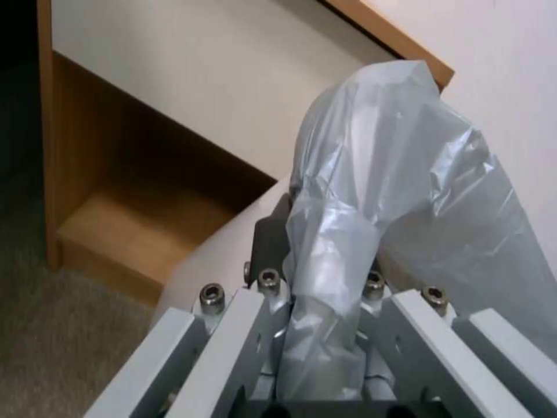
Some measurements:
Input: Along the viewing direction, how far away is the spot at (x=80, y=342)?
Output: about 42.1cm
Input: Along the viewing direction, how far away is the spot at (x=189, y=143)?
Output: about 62.8cm
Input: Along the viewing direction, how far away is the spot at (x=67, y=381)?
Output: about 39.0cm
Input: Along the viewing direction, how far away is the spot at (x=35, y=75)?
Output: about 45.6cm
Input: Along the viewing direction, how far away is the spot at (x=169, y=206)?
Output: about 54.3cm
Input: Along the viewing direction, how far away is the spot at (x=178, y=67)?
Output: about 28.4cm
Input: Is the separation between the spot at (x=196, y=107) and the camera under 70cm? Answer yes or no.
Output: yes
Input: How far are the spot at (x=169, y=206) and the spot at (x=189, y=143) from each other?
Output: about 13.5cm
